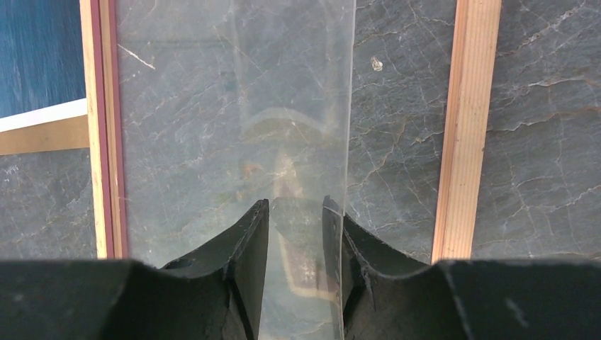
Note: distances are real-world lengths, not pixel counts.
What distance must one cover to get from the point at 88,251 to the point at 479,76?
421 millimetres

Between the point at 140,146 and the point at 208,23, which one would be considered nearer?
the point at 208,23

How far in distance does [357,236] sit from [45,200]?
438 millimetres

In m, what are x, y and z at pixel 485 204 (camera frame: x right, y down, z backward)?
(0.115, 0.020, -0.187)

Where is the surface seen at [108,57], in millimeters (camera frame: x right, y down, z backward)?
(-180, -108, -287)

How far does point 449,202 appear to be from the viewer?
18.5 cm

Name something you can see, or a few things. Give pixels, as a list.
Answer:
- clear pane (213,105)

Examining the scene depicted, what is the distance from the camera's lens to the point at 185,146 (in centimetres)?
27.6

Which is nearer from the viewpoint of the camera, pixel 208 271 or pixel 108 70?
pixel 208 271

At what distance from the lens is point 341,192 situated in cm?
22.3

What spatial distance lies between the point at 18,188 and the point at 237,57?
376mm

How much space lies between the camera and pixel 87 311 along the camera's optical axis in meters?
0.030

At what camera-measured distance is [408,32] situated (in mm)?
193

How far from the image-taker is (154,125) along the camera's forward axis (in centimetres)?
28.8

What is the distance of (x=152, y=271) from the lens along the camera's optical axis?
0.040m

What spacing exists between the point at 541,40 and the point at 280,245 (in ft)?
0.703

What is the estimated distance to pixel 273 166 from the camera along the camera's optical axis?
0.243 m

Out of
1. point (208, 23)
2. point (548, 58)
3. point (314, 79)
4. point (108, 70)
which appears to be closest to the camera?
point (548, 58)
